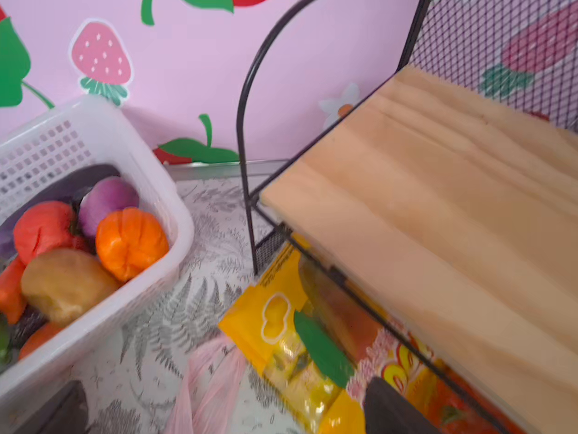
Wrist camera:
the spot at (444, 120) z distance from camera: 0.221 m
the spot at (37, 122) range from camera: 0.309 m
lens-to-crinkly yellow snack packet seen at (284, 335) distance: 0.235 m
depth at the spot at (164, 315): 0.314 m
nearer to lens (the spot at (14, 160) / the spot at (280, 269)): the spot at (280, 269)
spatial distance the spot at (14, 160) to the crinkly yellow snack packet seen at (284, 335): 0.348 m
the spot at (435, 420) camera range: 0.206 m
